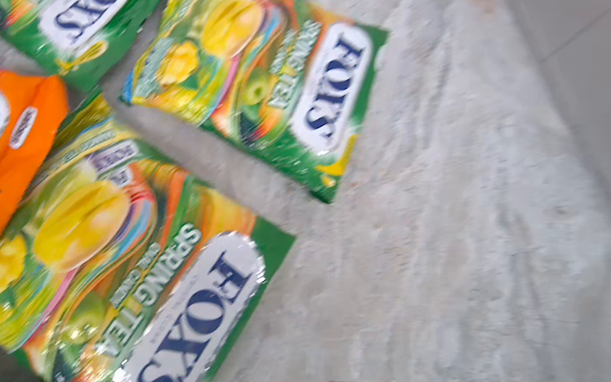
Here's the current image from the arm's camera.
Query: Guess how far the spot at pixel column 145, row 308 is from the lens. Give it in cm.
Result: Its depth is about 17.1 centimetres.
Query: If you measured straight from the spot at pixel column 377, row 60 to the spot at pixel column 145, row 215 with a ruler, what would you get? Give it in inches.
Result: 7.4 inches or so.
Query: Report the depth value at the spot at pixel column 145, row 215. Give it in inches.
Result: 7.2 inches, roughly.
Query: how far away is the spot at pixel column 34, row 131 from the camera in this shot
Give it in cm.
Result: Depth: 17.1 centimetres.
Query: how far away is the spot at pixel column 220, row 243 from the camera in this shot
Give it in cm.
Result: Approximately 19.6 centimetres.
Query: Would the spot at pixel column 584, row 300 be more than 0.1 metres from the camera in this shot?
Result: Yes
